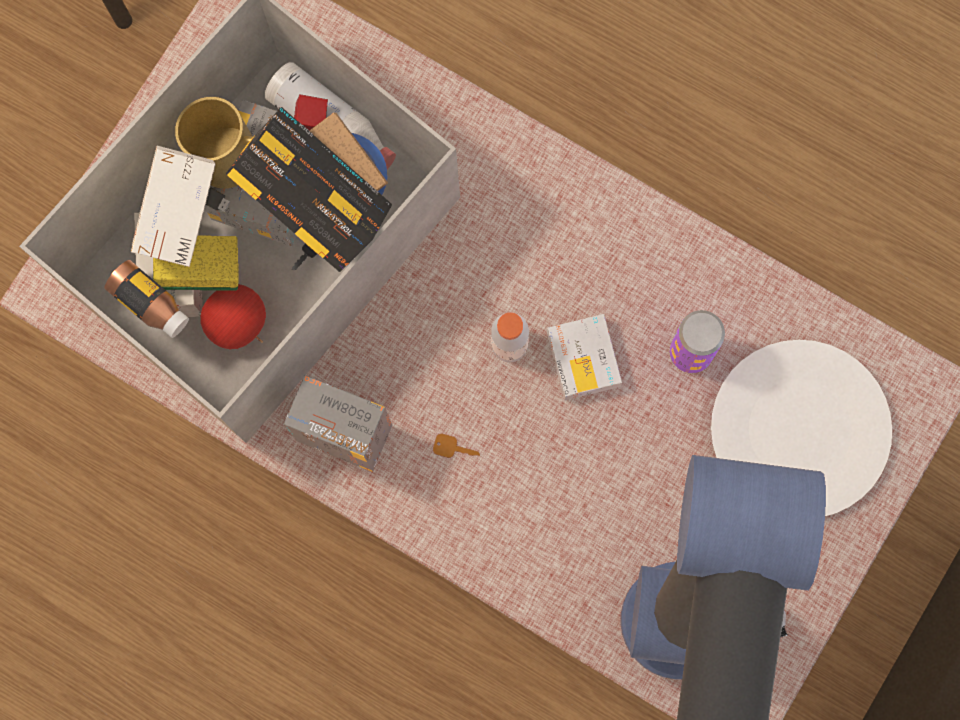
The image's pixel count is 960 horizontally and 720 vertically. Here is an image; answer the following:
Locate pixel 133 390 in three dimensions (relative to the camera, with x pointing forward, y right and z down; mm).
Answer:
(3032, -536, 47)

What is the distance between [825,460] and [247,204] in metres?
0.76

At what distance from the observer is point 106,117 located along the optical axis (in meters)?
3.11

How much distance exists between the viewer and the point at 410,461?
2.37m

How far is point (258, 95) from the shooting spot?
2.44 m

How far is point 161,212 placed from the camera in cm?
216.3

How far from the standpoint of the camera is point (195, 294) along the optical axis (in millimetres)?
2342

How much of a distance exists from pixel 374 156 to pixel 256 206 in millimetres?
168

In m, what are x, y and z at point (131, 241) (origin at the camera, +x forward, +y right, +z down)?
(2.412, -0.429, -0.146)

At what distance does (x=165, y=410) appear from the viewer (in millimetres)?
3026

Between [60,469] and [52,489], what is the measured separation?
0.03 m

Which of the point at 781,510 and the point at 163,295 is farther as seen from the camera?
the point at 163,295

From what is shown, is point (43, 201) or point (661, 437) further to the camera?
point (43, 201)

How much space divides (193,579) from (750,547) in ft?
4.88

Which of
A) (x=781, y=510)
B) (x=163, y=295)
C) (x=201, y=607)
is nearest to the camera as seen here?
(x=781, y=510)

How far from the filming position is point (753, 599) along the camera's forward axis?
1680mm

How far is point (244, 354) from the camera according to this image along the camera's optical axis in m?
2.39

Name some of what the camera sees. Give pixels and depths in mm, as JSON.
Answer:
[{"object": "bottle", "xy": [146, 299], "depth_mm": 2256}, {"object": "block", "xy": [310, 110], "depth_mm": 2271}]
